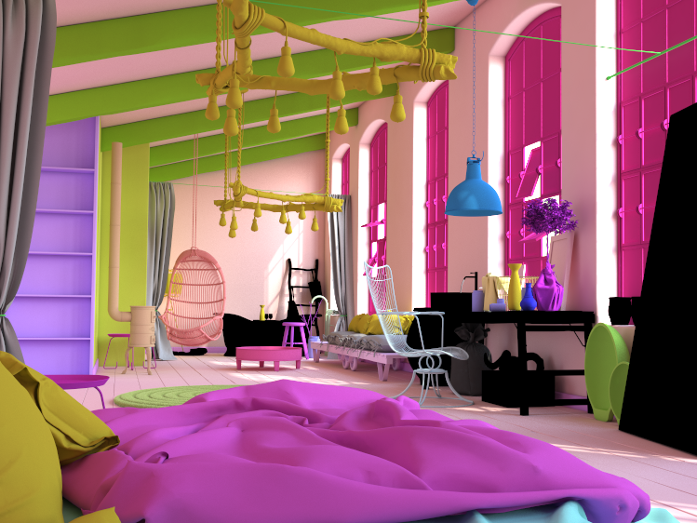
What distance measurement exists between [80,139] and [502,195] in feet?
15.7

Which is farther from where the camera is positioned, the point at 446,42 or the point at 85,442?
the point at 446,42

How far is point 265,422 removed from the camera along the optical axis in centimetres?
275

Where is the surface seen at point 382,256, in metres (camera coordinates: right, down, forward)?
(0.52, -0.08, 12.84)

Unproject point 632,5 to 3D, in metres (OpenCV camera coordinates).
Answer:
(2.29, -2.07, 6.65)

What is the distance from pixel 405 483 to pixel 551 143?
6133 millimetres

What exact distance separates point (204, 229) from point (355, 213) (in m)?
3.06

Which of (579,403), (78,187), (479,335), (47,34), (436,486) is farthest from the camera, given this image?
(78,187)

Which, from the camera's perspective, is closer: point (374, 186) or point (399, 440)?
point (399, 440)

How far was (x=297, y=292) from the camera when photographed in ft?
50.4

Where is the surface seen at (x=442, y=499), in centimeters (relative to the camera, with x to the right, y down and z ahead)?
(25, 63, 217)

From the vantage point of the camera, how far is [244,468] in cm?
206

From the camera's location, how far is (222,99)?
34.6ft

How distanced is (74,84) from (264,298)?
746 centimetres

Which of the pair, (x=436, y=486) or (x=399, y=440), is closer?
(x=436, y=486)

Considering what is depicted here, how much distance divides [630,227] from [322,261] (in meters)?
9.37

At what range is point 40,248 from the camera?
9.30 m

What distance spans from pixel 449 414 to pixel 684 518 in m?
3.23

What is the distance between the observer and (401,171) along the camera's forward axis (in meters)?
11.4

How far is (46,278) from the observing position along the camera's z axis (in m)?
9.30

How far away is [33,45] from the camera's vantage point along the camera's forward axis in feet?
15.8

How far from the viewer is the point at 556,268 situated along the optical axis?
712 cm

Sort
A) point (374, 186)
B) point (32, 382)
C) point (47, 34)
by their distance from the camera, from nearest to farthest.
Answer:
point (32, 382), point (47, 34), point (374, 186)
